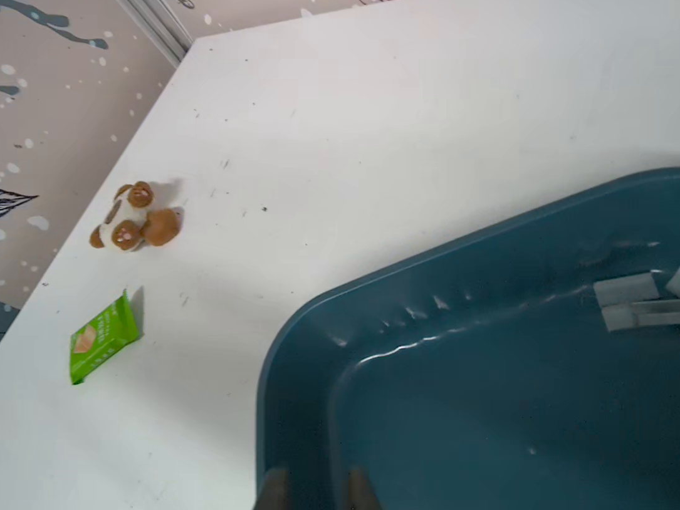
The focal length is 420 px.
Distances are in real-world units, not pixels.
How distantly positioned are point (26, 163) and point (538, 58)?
2.060 ft

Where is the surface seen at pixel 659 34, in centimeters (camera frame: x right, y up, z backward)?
(21.4, 13.9, -29.4)

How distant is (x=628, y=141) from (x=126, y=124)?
2.177 ft

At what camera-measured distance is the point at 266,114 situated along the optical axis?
463mm

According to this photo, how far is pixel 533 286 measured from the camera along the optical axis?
23.9 cm

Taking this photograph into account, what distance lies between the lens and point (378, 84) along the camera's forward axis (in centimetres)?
40.2

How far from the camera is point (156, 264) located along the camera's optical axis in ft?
1.408

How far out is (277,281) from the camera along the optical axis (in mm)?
345

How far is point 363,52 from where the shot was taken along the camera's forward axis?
0.434m

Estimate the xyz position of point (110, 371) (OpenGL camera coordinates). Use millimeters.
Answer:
(-216, -102, -387)

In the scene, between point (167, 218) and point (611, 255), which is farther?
point (167, 218)

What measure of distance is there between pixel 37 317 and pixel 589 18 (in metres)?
0.622

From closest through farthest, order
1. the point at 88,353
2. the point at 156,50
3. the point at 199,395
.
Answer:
1. the point at 199,395
2. the point at 88,353
3. the point at 156,50

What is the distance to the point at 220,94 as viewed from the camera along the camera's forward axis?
532 millimetres

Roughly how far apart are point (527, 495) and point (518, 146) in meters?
0.205

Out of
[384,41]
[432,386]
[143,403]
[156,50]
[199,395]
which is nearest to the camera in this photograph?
[432,386]

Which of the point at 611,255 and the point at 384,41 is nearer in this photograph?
the point at 611,255

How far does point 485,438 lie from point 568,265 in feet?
0.313

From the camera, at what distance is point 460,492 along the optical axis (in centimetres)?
22.1

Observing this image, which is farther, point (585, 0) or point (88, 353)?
point (88, 353)

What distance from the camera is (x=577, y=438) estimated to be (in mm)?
211

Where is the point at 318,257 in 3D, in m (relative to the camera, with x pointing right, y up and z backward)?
(-0.018, -0.002, -0.337)

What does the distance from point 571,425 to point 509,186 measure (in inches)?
5.67
